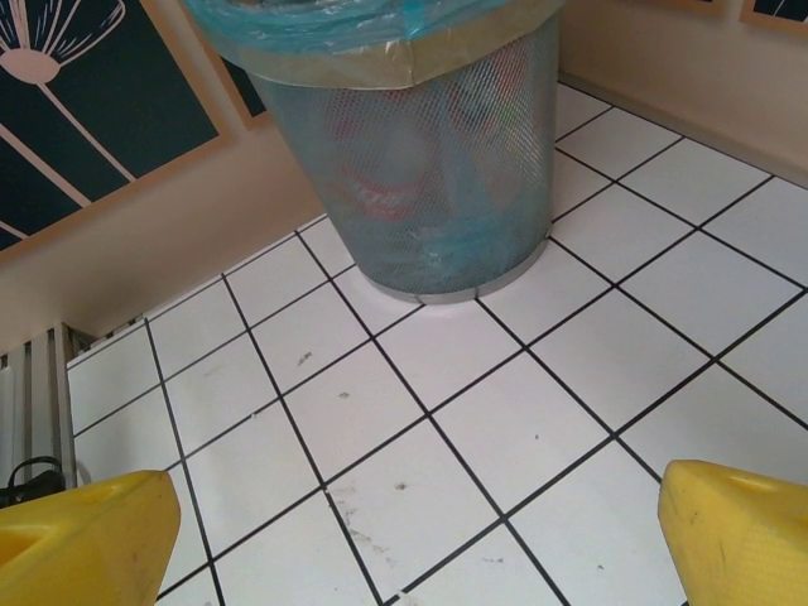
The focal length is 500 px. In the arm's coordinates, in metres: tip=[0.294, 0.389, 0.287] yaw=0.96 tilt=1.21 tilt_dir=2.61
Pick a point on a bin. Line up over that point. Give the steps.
Bin: pixel (417, 164)
Going straight down, the gripper lands: below the picture
Gap right in the picture ≈ -0.012 m
Gap up in the picture ≈ 0.256 m
Picture right, in the arm's axes = (cos(yaw), sin(yaw)) = (cos(0.96), sin(0.96)) = (0.574, 0.819)
Picture up, in the arm's axes = (-sin(yaw), cos(yaw)) = (-0.819, 0.574)
Move = gap right × picture right + gap up × picture up = -0.012 × (0.574, 0.819) + 0.256 × (-0.819, 0.574) = (-0.217, 0.137) m
New position = tip + move = (0.294, 0.389) + (-0.217, 0.137) = (0.077, 0.526) m
Length of the move = √((-0.217)² + 0.137²) = 0.257 m
Lined up to begin with (within 0.02 m)? 0.257 ≥ 0.02, so no
